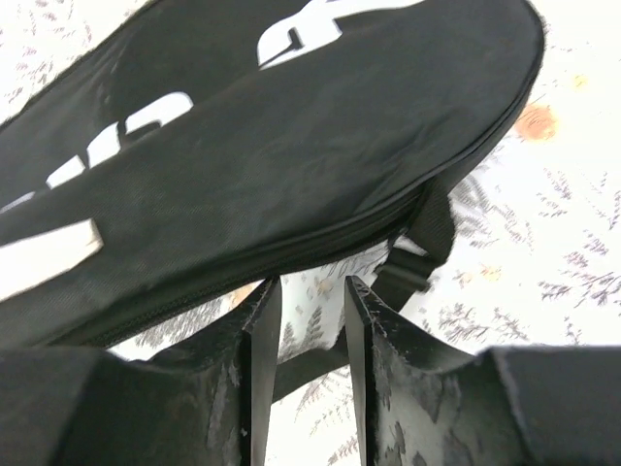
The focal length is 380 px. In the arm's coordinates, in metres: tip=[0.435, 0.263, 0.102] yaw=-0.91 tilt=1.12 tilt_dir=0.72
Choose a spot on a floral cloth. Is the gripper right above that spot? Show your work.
Floral cloth: pixel (531, 274)
Going straight down, the gripper lands at: (327, 303)
Gap right in the image ≈ 0.121 m
Gap up in the image ≈ 0.015 m
Image right, in the arm's axes = (cos(yaw), sin(yaw)) = (cos(-0.91), sin(-0.91)) = (0.614, -0.790)
Image up, in the arm's axes = (-sin(yaw), cos(yaw)) = (0.790, 0.614)
Move = gap right × image right + gap up × image up = 0.121 × (0.614, -0.790) + 0.015 × (0.790, 0.614) = (0.086, -0.086) m
New position = tip + move = (0.435, 0.263) + (0.086, -0.086) = (0.521, 0.177) m
Length of the move = √(0.086² + (-0.086)²) = 0.122 m
Lined up (within 0.02 m)? 0.122 ≥ 0.02, so no
